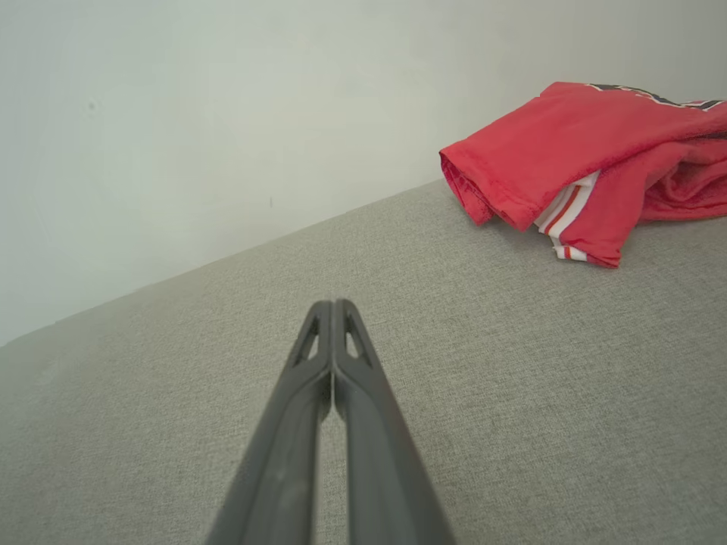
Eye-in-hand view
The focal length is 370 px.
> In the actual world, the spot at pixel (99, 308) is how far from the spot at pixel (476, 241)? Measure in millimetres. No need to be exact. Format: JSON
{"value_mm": 475}
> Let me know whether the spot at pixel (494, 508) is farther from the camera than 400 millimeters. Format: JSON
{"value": false}
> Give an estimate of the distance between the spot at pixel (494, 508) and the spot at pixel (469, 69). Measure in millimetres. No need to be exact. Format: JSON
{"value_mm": 570}
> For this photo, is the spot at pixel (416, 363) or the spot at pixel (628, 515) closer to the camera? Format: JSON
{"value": "spot at pixel (628, 515)"}
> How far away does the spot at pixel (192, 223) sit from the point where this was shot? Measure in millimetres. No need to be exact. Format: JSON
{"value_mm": 653}
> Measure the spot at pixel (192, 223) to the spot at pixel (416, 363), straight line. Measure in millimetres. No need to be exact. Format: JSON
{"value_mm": 561}
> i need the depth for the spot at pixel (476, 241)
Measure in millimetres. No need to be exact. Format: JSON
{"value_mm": 310}
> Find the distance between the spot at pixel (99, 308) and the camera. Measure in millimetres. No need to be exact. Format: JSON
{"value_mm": 471}
